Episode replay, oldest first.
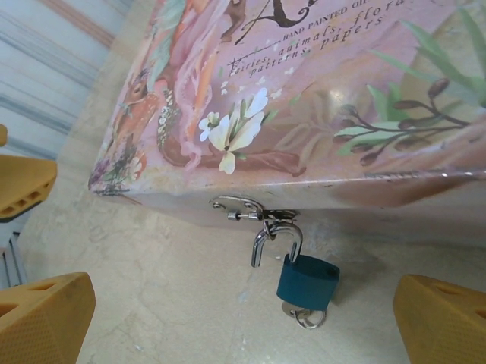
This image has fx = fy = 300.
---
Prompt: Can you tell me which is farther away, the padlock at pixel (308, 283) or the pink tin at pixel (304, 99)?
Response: The padlock.

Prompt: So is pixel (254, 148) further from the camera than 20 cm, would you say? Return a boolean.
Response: False

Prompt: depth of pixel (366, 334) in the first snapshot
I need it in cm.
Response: Approximately 13.1 cm.

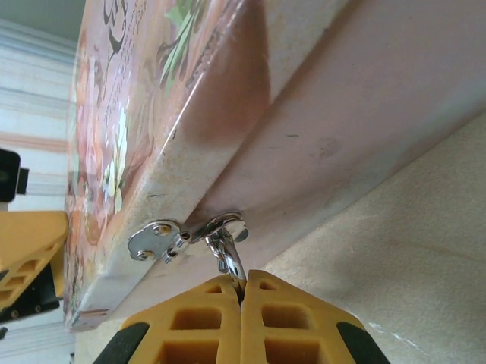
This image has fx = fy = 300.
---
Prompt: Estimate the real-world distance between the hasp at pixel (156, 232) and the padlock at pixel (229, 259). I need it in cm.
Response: Approximately 2.3 cm.

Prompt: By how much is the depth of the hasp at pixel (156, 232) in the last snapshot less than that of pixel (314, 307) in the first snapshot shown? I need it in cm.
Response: 6.0 cm.

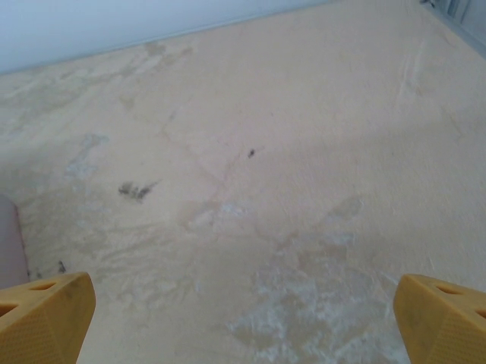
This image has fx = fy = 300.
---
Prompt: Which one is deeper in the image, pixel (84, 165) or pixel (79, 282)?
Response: Pixel (84, 165).

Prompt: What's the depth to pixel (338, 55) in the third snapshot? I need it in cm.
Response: Approximately 31.1 cm.

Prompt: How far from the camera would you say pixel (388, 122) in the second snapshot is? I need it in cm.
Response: Approximately 7.2 cm.

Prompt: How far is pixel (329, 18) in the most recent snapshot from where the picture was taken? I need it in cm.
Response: Approximately 36.5 cm.

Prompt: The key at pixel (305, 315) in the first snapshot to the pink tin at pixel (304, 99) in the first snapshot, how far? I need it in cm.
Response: Approximately 11.4 cm.

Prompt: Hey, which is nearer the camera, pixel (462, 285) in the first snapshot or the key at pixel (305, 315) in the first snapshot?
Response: Pixel (462, 285) in the first snapshot.

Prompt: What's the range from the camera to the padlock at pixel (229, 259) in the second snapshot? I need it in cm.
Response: Approximately 8.7 cm.

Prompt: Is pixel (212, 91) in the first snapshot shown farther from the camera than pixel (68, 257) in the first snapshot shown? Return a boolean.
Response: False

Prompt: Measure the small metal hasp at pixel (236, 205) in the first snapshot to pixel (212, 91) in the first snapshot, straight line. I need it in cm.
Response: Approximately 5.1 cm.

